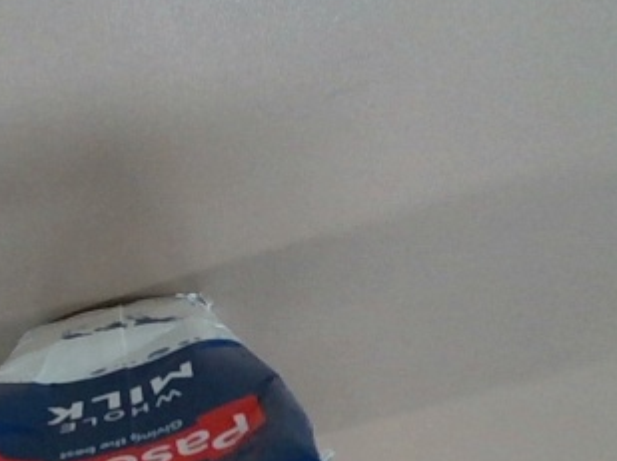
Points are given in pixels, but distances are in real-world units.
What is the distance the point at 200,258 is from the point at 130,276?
27 millimetres

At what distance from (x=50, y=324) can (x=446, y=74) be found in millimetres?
167

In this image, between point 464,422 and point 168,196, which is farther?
point 464,422

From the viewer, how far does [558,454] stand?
0.34 meters

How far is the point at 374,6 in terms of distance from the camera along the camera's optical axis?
282 millimetres

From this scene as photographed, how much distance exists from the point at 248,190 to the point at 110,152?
0.05 metres

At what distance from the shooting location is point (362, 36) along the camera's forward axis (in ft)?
0.93

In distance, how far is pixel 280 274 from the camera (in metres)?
0.30

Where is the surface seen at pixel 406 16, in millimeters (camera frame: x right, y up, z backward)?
(33, 73, -285)

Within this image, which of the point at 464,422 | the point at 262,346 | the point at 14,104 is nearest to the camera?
the point at 14,104

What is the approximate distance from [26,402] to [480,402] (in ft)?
0.74

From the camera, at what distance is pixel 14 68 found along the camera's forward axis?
264 mm

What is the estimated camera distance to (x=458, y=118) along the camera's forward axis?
0.30 metres

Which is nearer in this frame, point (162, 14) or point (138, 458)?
point (138, 458)

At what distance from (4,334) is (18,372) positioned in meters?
0.12

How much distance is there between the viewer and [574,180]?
0.31 m

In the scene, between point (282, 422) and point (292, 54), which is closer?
point (282, 422)

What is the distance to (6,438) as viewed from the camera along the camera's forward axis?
0.417 feet

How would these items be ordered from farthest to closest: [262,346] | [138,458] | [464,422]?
[464,422]
[262,346]
[138,458]

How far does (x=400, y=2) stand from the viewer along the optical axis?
28.3cm

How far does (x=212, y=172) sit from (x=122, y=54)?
52 mm

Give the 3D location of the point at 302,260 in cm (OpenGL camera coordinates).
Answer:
(-0.3, -1.2, -29.9)

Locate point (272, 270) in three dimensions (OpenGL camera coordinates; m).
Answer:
(-0.014, -0.015, -0.298)
